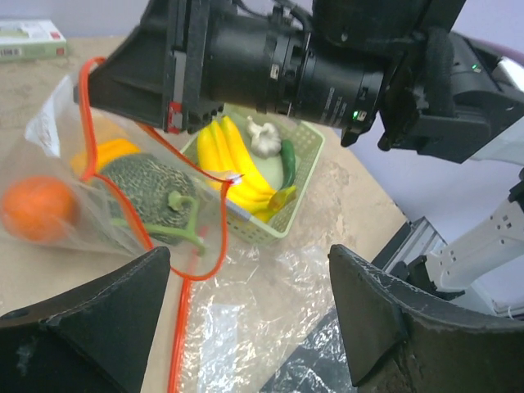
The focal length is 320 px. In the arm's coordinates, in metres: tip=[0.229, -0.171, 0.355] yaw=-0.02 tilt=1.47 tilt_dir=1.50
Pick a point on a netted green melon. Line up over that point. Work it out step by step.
Netted green melon: pixel (151, 184)
Where the gripper would land: (138, 362)
Error right in the picture ≈ -0.044 m (measured in the arm's xy plane; from this camera angle, the point appears right of the landing spot)
Error up in the picture ≈ 0.139 m
Picture right, in the arm's axes = (cos(yaw), sin(yaw)) = (cos(-0.02), sin(-0.02)) = (1.000, -0.020)
Picture up, in the arm's axes = (-sin(yaw), cos(yaw)) = (0.020, 1.000)
Move = error right * picture right + error up * picture up = -0.044 * (1.000, -0.020) + 0.139 * (0.020, 1.000) = (-0.041, 0.140) m
Goal = tip + move = (0.229, -0.171) + (-0.041, 0.140) = (0.188, -0.031) m
Length of the move = sqrt((-0.041)^2 + 0.140^2) = 0.146 m
Lined up to begin with (within 0.02 m)? 0.146 >= 0.02, so no
